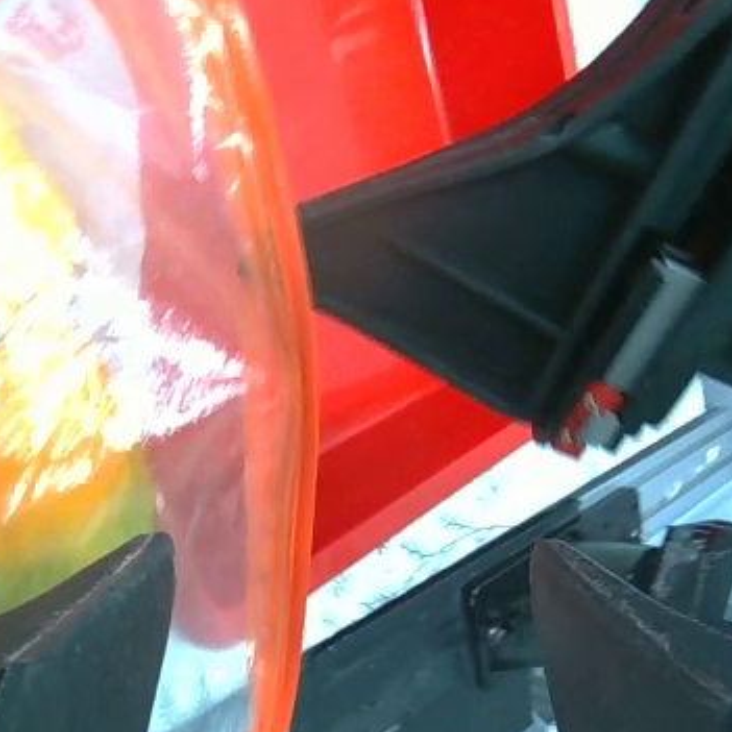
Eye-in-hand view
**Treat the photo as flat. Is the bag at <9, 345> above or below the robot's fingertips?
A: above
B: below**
A

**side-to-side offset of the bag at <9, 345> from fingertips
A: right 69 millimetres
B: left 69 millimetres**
B

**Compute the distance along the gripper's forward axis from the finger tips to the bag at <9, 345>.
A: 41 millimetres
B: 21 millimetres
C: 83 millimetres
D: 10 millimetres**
A

